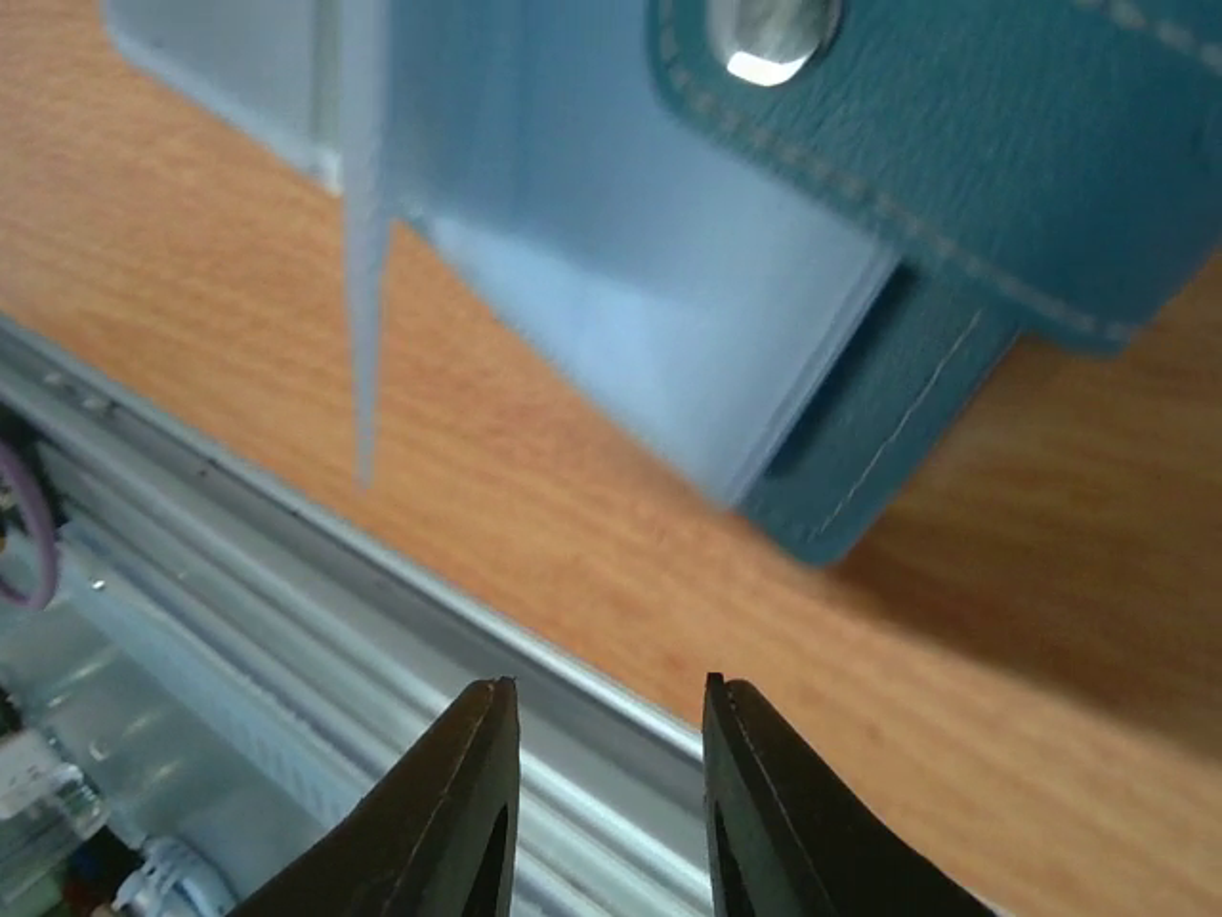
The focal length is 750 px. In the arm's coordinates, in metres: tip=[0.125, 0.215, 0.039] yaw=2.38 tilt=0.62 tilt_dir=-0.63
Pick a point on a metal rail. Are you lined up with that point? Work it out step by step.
Metal rail: pixel (230, 629)
Spot straight below the gripper: (727, 587)
Offset right in the picture ≈ -0.184 m
Offset up in the picture ≈ -0.107 m
Picture right, in the arm's axes = (cos(yaw), sin(yaw)) = (cos(2.38), sin(2.38)) = (-0.724, 0.690)
Picture up, in the arm's axes = (-sin(yaw), cos(yaw)) = (-0.690, -0.724)
Move = offset right * picture right + offset up * picture up = -0.184 * (-0.724, 0.690) + (-0.107) * (-0.690, -0.724) = (0.207, -0.049) m
Goal = tip + move = (0.125, 0.215) + (0.207, -0.049) = (0.332, 0.166) m
Distance to move = sqrt(0.207^2 + (-0.049)^2) = 0.213 m
Lined up (within 0.02 m)? 0.213 >= 0.02, so no
